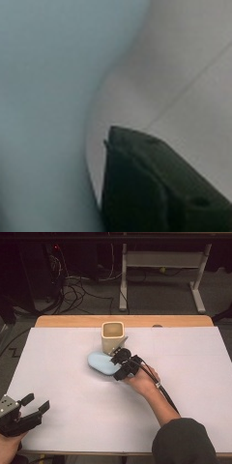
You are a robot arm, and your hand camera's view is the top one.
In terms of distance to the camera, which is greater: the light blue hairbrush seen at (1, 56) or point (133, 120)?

point (133, 120)

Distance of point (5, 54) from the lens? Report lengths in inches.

3.0 inches

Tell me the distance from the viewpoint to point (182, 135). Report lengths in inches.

5.3 inches

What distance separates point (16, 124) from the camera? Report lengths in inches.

3.1 inches

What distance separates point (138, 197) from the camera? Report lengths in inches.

3.3 inches

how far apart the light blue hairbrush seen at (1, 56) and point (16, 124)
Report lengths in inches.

0.5 inches

